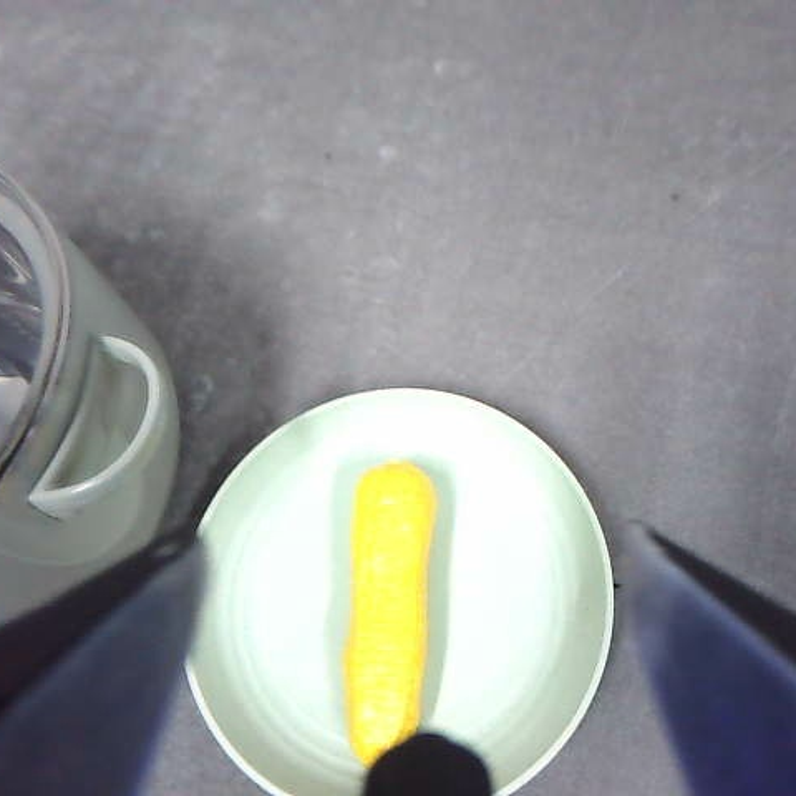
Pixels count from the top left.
Is more or less of the plate at (538, 531) found on the photo's right half than on its left half?
Answer:
More
A puck slides from the plate at (538, 531) horizontally toward the right border of the image. Will it go over the image's central vertical line?
Answer:
No
